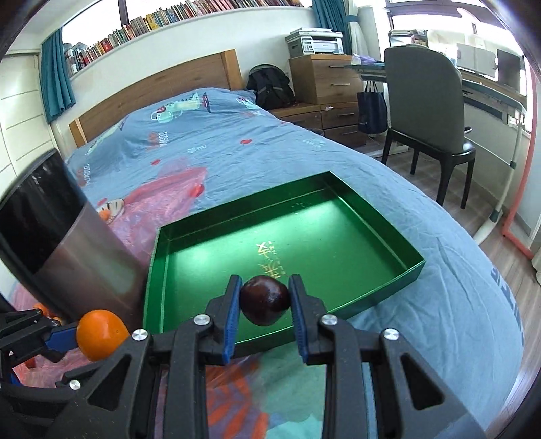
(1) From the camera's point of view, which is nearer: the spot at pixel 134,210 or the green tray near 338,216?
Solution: green tray near 338,216
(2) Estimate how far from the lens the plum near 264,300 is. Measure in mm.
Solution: 106
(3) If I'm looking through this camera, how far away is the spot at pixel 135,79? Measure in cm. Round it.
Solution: 112
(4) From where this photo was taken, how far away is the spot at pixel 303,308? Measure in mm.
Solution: 88
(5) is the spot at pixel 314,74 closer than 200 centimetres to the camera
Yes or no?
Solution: yes
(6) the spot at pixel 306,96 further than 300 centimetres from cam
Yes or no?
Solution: no
